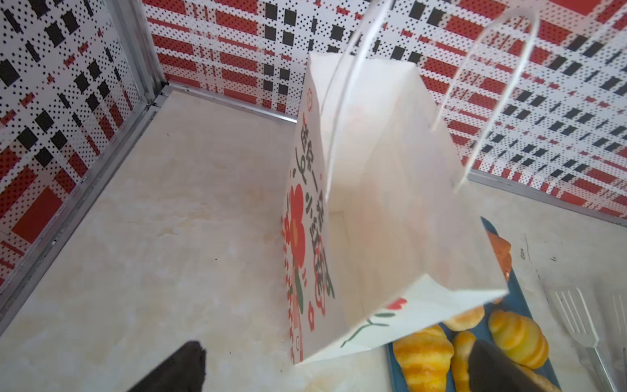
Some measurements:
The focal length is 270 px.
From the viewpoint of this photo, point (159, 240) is 40.4 centimeters away.
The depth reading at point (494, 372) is 7.2 centimeters.
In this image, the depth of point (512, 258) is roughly 45.8 centimeters.
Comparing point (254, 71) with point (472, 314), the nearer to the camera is point (472, 314).
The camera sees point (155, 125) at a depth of 50.3 centimeters.
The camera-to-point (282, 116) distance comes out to 58.6 centimeters.
